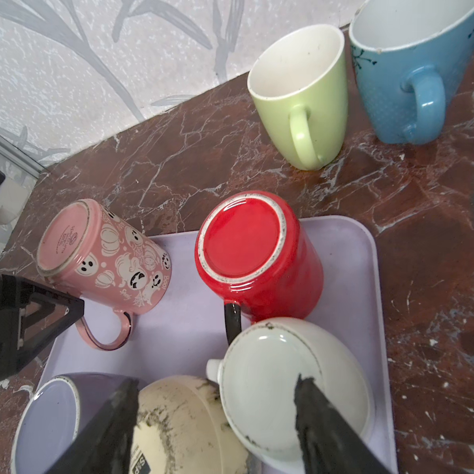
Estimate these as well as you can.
If the items were numbered upward starting from the bottom of the picture, which of the blue-handled mug seen at x=408, y=33 or the pink mug seen at x=94, y=255 gets the larger number?
the blue-handled mug
Scanning the image right to left, which of the green mug seen at x=298, y=74 or the blue-handled mug seen at x=408, y=33 would the arm reach last?
the green mug
After a horizontal mirror of the image, is the green mug seen at x=298, y=74 found to the right or left of the blue-handled mug seen at x=408, y=33?
right
Scanning the photo from top to bottom, do you reach the green mug seen at x=298, y=74 after the pink mug seen at x=94, y=255?
no
